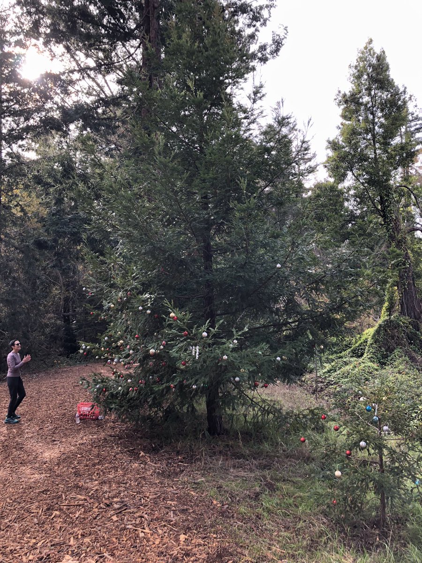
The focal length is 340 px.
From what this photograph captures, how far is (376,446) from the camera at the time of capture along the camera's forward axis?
2867 mm

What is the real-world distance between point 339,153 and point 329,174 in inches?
28.6

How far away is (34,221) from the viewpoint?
1297 cm

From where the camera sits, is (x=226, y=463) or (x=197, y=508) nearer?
(x=197, y=508)

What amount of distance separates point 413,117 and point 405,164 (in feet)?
42.9

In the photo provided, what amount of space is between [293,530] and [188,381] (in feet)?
5.52

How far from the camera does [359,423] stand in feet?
9.92

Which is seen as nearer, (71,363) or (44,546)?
(44,546)

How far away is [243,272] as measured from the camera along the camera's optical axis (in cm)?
424

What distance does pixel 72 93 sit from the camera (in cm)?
1030

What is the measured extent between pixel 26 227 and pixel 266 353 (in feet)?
32.7

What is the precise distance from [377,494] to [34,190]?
12909 millimetres

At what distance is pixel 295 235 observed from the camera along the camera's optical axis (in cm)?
397

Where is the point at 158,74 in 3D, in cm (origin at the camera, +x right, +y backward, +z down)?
(-84, -554, -334)

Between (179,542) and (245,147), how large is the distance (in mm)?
4231

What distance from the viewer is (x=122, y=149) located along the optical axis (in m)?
10.4

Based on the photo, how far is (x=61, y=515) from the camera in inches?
121

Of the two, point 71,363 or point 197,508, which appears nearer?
point 197,508

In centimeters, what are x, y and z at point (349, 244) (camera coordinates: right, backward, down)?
(184, -457, -49)

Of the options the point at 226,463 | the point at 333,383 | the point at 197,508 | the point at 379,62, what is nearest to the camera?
the point at 197,508

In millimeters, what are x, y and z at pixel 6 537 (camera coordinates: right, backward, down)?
(-1670, -2803, 2087)

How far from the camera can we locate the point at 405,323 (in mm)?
10125

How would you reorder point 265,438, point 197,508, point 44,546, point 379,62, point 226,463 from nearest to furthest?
1. point 44,546
2. point 197,508
3. point 226,463
4. point 265,438
5. point 379,62
